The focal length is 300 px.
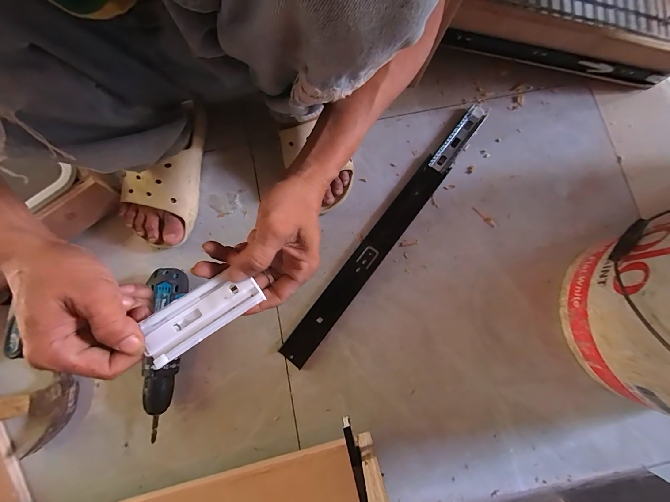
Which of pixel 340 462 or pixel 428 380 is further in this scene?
pixel 428 380

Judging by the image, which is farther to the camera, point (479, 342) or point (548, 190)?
point (548, 190)

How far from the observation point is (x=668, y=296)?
0.943 feet

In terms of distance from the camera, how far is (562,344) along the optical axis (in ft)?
1.433

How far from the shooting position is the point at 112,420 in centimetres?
43.5

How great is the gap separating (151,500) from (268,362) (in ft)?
0.706

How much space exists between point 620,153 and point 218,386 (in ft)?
2.500

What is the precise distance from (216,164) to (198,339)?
0.351 m

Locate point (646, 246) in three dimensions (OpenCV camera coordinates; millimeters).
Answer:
(365, -5, 345)

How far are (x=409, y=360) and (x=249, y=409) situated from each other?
0.247 m

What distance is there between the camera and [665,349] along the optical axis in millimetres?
278

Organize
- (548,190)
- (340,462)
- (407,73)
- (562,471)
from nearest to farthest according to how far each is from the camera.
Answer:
(407,73) < (340,462) < (562,471) < (548,190)

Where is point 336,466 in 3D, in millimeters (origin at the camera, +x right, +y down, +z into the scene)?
(1, 272, 372)

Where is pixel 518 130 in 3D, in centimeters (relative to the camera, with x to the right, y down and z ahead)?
(31.8, -20.9, 51.1)

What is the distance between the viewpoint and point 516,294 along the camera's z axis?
0.456m

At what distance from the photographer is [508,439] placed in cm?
41.7

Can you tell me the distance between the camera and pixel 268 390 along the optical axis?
0.439 metres

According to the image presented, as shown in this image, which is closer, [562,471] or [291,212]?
[291,212]

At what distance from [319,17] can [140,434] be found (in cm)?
55.4

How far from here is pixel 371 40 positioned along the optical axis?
0.135 m

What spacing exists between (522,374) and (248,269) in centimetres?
41.9

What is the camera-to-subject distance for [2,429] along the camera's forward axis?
16.84 inches

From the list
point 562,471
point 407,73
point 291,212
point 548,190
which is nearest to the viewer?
point 291,212
